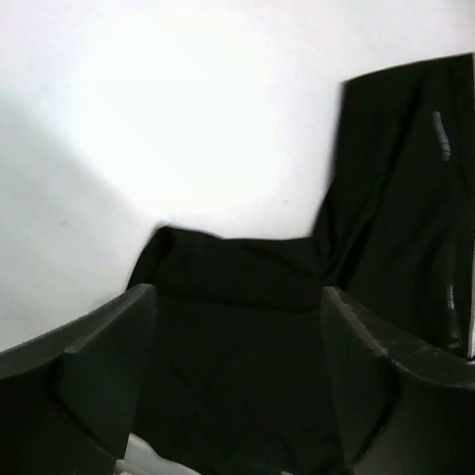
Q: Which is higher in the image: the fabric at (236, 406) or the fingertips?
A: the fingertips
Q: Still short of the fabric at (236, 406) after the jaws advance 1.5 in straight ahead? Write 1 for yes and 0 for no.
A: 1
